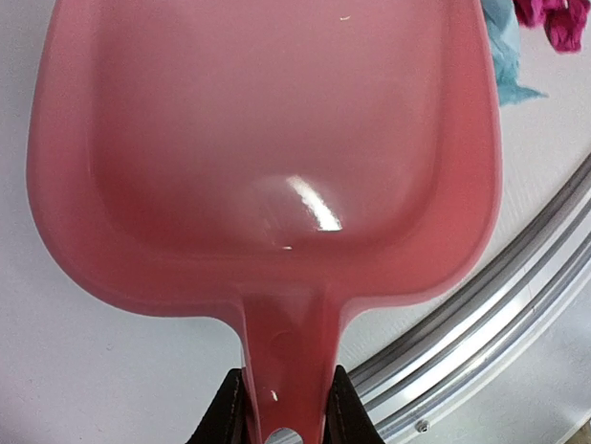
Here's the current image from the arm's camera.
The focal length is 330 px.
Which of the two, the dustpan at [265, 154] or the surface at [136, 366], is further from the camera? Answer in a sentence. Comparing the surface at [136, 366] and the dustpan at [265, 154], the more distant object is the surface at [136, 366].
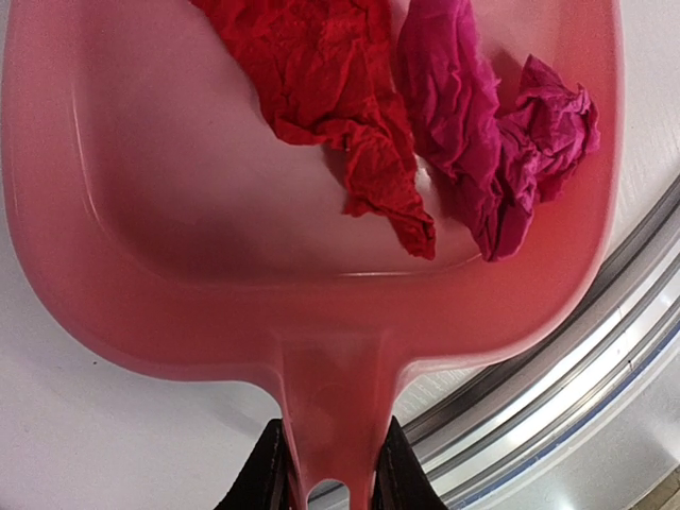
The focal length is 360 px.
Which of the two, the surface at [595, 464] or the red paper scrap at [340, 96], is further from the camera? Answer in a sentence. Comparing the red paper scrap at [340, 96] and the surface at [595, 464], the more distant object is the surface at [595, 464].
